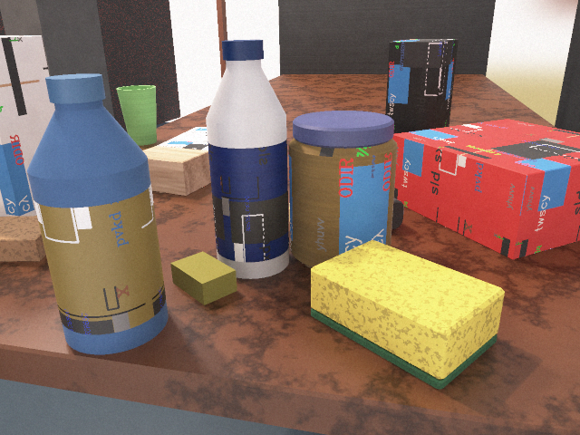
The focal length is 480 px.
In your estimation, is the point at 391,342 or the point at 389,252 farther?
the point at 389,252

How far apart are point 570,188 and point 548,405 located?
0.223 metres

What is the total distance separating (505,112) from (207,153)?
0.743m

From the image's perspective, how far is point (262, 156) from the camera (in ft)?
1.157

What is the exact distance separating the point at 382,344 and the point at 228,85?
206 millimetres

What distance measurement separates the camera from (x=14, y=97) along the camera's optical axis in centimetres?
44.9

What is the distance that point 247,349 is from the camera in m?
0.304

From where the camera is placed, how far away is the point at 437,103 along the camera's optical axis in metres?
0.624

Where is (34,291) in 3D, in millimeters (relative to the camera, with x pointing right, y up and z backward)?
(-200, -58, -374)

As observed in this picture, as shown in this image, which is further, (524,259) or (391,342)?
(524,259)

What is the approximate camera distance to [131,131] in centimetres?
82.3

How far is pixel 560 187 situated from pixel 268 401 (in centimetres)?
30.1

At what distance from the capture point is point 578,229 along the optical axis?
43.7 cm

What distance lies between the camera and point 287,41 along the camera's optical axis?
190.7 centimetres

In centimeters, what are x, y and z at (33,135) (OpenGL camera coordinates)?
(-25.4, 8.1, -47.3)

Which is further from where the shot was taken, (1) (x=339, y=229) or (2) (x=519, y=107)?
(2) (x=519, y=107)

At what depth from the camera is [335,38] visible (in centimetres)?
186.4
